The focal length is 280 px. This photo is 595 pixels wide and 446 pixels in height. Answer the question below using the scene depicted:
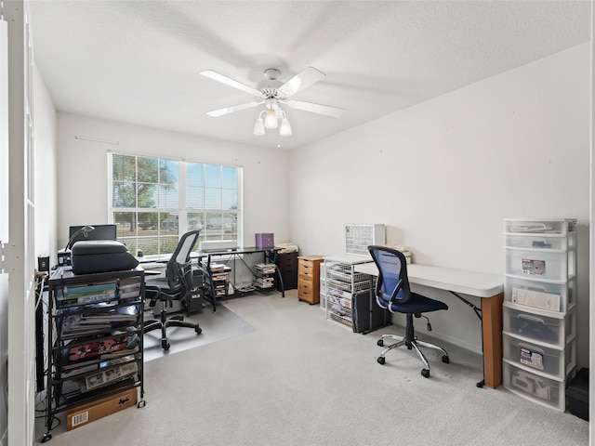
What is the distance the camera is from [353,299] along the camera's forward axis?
10.2 feet

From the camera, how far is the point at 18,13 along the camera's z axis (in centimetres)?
112

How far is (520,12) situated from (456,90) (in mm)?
1083

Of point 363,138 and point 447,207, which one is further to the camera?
point 363,138

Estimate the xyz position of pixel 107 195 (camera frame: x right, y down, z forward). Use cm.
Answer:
(-253, -37, 370)

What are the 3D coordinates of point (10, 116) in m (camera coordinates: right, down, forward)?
(-1.16, -0.43, 1.12)

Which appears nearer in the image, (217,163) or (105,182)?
(105,182)

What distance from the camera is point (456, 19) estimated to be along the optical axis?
1.82 m

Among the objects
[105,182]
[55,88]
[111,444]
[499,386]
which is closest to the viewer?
[111,444]

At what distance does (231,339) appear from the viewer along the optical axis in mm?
2916

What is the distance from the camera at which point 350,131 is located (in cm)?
407

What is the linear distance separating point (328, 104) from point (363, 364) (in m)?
2.70

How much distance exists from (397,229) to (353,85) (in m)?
1.72

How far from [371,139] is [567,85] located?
6.34ft

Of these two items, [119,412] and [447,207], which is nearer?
[119,412]

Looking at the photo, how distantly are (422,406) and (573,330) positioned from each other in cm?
125

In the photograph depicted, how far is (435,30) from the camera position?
75.7 inches

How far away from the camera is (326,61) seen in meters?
2.28

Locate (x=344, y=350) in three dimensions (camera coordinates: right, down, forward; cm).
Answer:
(45, 123, 267)

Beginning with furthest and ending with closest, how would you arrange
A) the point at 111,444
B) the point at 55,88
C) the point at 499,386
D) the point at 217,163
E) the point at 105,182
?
the point at 217,163, the point at 105,182, the point at 55,88, the point at 499,386, the point at 111,444

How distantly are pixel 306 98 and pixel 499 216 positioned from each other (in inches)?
87.7

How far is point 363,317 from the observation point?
3135 mm

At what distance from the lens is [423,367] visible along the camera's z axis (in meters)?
2.36
